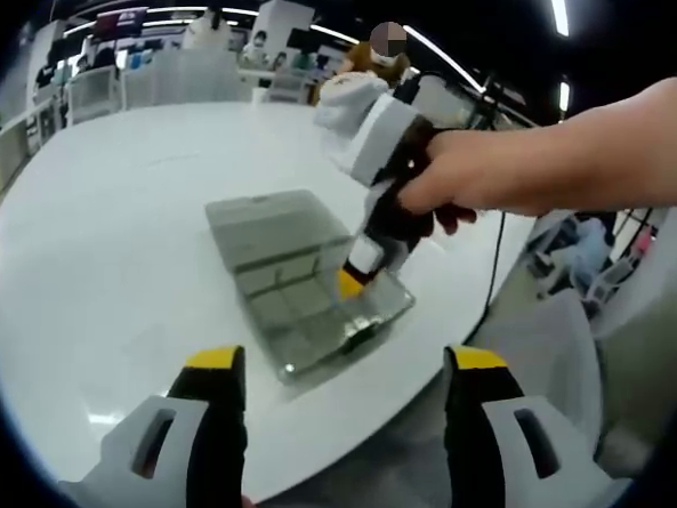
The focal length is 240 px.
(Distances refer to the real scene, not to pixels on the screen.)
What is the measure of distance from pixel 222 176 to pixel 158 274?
246mm

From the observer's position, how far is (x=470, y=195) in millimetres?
134

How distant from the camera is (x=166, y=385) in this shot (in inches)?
5.95

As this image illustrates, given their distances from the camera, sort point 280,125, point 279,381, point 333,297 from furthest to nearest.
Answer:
point 280,125
point 333,297
point 279,381

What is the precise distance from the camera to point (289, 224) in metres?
0.325

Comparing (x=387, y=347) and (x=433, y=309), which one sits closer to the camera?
(x=387, y=347)

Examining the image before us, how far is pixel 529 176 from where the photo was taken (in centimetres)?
11.0

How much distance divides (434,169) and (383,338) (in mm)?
195

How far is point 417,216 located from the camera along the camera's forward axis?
16.4 cm

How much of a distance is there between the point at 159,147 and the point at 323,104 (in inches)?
20.75

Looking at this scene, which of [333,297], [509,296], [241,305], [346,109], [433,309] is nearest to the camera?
[346,109]

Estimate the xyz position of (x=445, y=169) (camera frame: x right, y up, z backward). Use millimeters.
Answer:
(67, 52, -134)

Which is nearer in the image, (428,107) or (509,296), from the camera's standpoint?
(428,107)

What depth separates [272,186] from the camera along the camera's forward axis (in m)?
0.421

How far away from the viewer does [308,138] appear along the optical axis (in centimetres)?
68.1

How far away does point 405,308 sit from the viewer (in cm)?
24.4

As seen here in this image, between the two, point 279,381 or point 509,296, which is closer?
point 279,381

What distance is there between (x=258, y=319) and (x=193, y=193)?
0.836ft

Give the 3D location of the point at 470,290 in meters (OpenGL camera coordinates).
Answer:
(0.230, -0.066, -0.376)

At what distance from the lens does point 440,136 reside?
145 millimetres

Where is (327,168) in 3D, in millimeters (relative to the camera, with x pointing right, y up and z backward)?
(-27, 201, -548)

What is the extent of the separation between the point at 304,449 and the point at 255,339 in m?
0.116

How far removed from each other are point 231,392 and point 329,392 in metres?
0.152
